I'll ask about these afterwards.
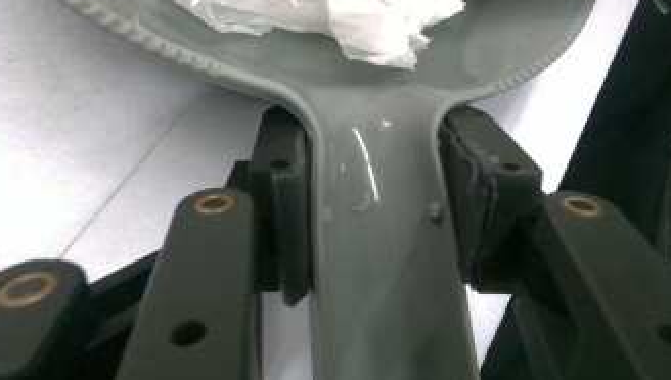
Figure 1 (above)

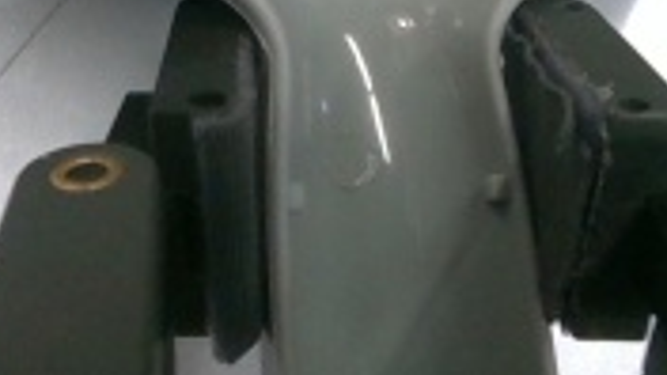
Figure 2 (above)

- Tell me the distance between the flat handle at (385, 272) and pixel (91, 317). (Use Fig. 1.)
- 49 mm
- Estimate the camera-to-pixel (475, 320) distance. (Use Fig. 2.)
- 86 mm
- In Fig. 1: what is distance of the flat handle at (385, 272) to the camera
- 85 mm
